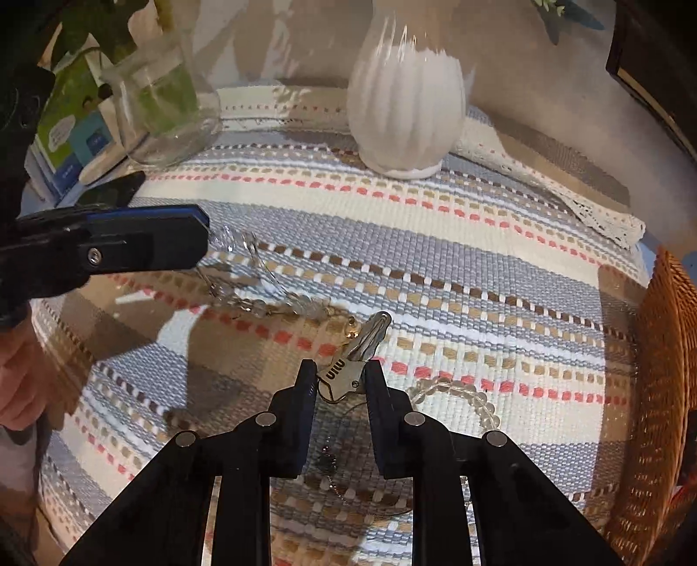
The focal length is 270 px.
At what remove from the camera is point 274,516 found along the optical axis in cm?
9.7

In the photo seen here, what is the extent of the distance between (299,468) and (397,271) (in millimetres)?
124

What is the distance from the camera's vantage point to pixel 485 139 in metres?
0.210

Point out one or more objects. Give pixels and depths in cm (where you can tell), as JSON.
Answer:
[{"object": "bead strand", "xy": [259, 304]}, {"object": "thin chain", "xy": [331, 470]}, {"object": "wicker basket", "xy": [654, 392]}, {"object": "striped cloth", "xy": [436, 244], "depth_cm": 17.1}, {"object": "clear bead bracelet", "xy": [458, 392]}, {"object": "metal hair clip", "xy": [353, 357], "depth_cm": 13.4}]

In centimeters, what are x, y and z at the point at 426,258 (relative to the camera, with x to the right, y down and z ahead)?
(5.3, -2.5, 16.5)

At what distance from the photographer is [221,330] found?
146 mm

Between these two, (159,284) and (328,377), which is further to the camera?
(159,284)

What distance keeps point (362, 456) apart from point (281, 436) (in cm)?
5.9

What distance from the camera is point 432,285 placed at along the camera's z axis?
156 millimetres

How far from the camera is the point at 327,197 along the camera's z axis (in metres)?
0.195

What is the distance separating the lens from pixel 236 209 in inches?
7.60

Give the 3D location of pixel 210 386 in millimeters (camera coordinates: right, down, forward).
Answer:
(-73, 49, 130)

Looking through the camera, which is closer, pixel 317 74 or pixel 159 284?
pixel 159 284

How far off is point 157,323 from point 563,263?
1.005 ft

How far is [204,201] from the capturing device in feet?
0.663

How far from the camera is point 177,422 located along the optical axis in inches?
4.68

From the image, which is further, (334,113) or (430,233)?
(334,113)

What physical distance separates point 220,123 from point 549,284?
0.389m
